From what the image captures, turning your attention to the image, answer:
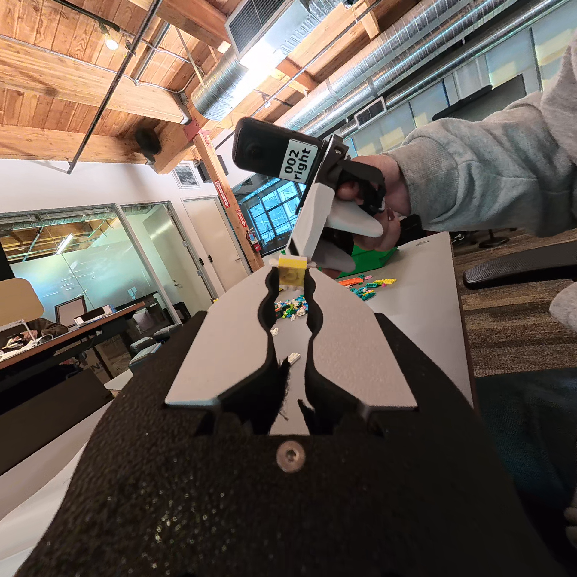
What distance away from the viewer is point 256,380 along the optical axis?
6.9 centimetres

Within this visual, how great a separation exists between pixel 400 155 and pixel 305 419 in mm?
259

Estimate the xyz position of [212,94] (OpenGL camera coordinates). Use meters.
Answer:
(-0.846, 2.162, -2.698)

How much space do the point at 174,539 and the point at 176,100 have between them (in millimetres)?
4671

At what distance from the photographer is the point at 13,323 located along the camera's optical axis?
125.0 centimetres

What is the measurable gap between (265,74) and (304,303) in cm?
321.9

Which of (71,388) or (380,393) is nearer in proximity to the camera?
(380,393)

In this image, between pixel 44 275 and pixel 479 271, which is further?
pixel 44 275

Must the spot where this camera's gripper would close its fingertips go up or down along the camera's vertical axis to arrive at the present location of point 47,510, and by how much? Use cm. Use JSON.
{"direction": "down", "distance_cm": 21.5}

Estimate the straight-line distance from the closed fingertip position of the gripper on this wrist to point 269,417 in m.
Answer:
0.16

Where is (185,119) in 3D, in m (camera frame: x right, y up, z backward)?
(-1.505, 2.476, -3.540)

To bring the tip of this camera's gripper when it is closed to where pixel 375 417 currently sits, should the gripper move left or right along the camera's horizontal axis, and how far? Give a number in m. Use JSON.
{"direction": "right", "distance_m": 0.022}

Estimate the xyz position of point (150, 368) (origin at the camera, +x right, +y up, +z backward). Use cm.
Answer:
(-4.1, -2.4, -7.2)

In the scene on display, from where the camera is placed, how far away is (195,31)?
236.8 cm

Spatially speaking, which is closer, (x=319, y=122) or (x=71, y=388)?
(x=71, y=388)

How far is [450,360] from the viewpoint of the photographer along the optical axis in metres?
0.21

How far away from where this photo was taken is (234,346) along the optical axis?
0.260 ft

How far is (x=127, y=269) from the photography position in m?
3.86

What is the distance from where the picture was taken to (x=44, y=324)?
1.82 metres

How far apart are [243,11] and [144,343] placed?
9.805 feet

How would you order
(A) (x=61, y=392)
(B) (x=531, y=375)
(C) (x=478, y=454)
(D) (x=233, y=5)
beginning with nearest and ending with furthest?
(C) (x=478, y=454) → (B) (x=531, y=375) → (A) (x=61, y=392) → (D) (x=233, y=5)

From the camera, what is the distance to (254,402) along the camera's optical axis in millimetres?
71

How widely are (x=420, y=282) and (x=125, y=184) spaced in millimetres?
4896

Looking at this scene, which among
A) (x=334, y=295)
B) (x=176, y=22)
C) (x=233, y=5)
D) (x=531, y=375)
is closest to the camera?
(x=334, y=295)

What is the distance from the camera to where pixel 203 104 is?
279.7cm

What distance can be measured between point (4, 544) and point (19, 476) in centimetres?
18.0

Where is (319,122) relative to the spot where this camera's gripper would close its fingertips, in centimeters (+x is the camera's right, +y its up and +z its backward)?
(63.4, 338.5, -479.6)
